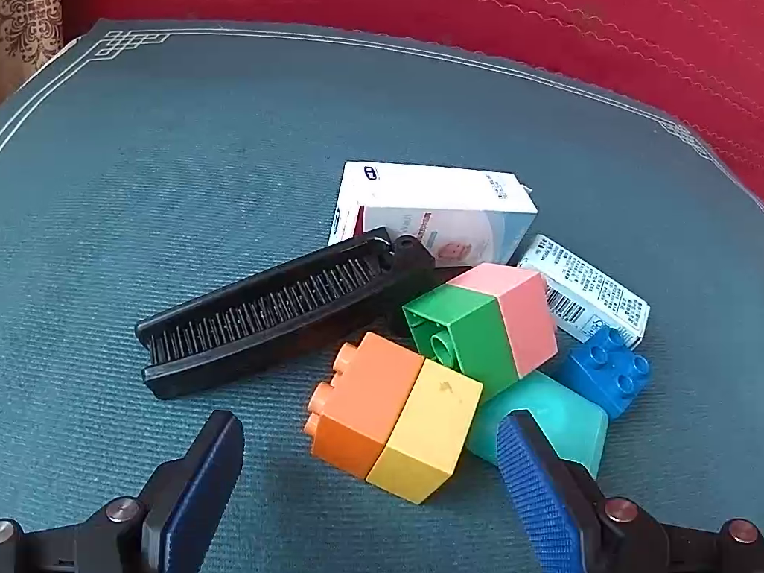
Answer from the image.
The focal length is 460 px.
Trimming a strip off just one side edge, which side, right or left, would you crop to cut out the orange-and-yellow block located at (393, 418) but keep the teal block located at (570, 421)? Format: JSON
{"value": "left"}
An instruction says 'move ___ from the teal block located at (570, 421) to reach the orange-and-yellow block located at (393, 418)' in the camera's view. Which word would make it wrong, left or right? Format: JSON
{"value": "right"}
